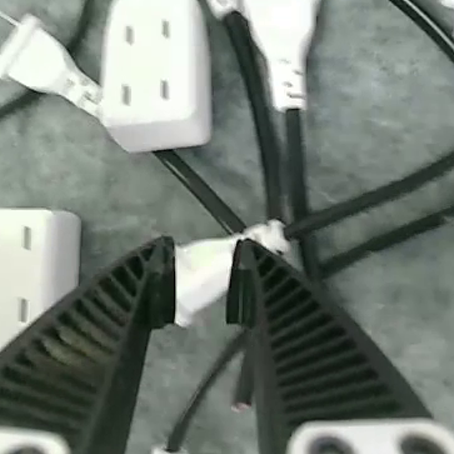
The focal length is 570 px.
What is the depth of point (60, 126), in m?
0.205
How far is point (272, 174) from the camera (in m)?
0.181
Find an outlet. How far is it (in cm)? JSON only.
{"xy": [156, 71], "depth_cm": 17.0}
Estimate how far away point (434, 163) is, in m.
0.167
